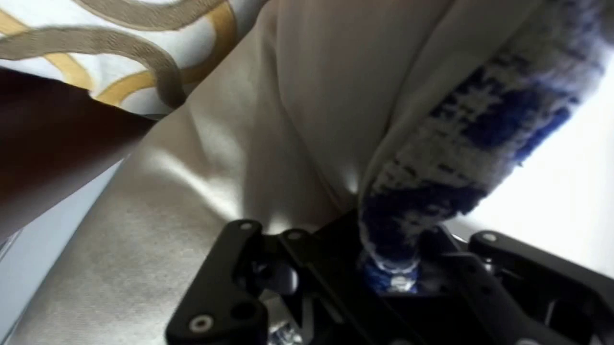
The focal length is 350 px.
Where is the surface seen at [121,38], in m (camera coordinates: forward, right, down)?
(0.263, -0.141, -0.101)

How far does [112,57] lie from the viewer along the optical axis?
0.275 metres

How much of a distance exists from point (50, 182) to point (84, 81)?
0.333 feet

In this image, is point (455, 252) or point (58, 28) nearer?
point (455, 252)

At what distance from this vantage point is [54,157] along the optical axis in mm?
308

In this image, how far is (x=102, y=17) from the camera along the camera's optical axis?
24.3cm

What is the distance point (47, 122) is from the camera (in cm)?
29.6

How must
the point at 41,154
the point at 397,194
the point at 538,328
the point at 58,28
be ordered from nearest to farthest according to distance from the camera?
the point at 538,328 < the point at 397,194 < the point at 58,28 < the point at 41,154

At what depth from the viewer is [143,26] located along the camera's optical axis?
10.25 inches

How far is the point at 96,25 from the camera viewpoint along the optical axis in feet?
0.810

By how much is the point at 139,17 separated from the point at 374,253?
24.2cm

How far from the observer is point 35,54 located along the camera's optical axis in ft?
0.824

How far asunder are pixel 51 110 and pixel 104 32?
96 mm

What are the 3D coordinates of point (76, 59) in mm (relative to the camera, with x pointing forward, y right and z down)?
(265, -175, -86)

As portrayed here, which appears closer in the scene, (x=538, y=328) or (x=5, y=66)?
(x=538, y=328)

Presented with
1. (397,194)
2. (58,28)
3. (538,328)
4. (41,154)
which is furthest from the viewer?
(41,154)

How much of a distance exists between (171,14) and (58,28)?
7.5 cm

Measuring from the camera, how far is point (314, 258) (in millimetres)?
108

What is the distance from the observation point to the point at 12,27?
22.9cm

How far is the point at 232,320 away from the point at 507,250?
86 mm

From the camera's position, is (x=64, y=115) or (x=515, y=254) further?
(x=64, y=115)

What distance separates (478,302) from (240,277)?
0.063 m

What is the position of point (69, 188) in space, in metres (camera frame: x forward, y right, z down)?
(0.338, -0.230, 0.014)
